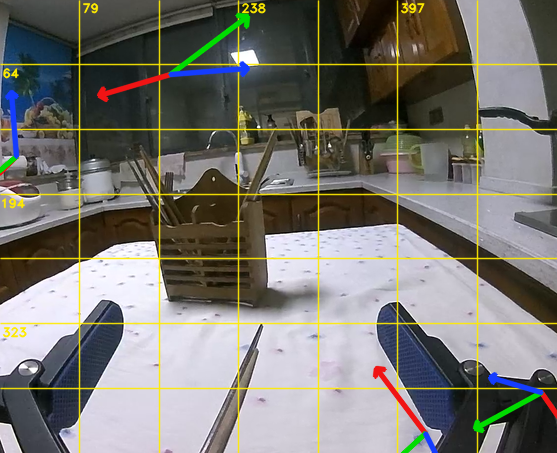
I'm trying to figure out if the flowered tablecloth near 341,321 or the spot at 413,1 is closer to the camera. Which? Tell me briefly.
Should be the flowered tablecloth near 341,321.
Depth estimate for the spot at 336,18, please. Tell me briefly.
About 188.7 centimeters from the camera.
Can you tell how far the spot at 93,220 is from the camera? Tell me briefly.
Roughly 146.1 centimeters.
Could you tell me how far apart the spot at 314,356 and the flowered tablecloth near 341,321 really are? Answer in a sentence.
My estimate is 7.1 centimeters.
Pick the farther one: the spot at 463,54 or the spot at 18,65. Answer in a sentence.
The spot at 18,65 is further away.
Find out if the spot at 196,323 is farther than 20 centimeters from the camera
yep
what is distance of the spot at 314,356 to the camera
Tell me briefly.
Estimated at 27.7 centimeters.
